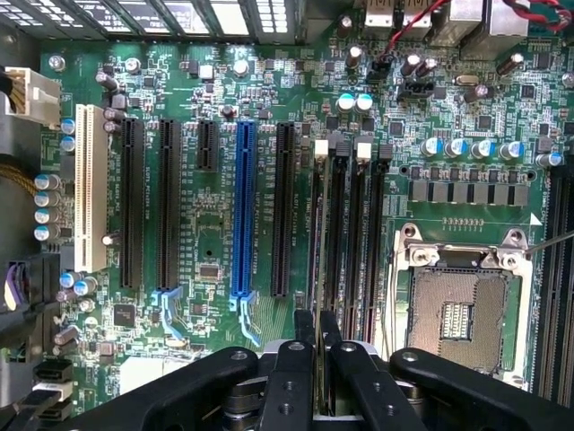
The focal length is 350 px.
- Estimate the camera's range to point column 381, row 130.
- 7.3 inches
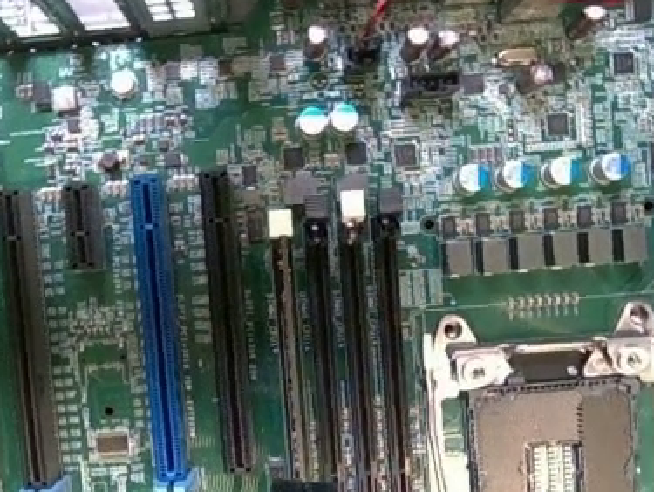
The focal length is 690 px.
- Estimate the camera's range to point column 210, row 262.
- 7.9 inches
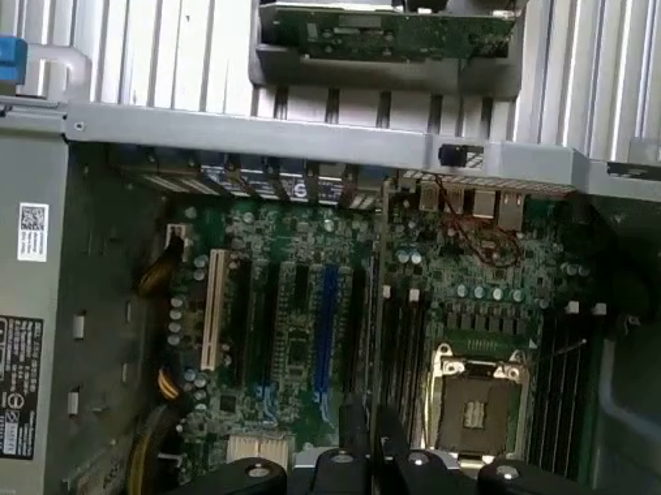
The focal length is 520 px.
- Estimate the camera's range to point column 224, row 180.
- 11.7 inches
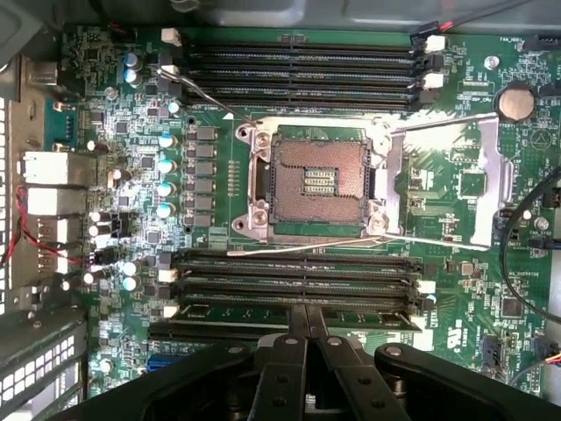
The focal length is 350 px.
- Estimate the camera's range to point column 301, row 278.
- 8.2 inches
